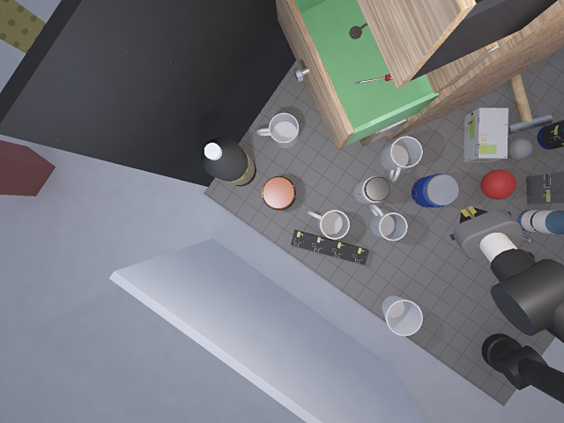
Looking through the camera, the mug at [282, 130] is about 91.6 centimetres away.
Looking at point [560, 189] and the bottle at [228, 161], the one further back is point [560, 189].
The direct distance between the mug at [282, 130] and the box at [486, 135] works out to 51.8 centimetres.
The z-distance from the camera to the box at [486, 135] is 82.1 centimetres.
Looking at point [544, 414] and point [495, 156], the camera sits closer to point [495, 156].
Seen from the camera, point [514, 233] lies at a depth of 53.8 centimetres.
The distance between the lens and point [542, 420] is 150.6 centimetres.
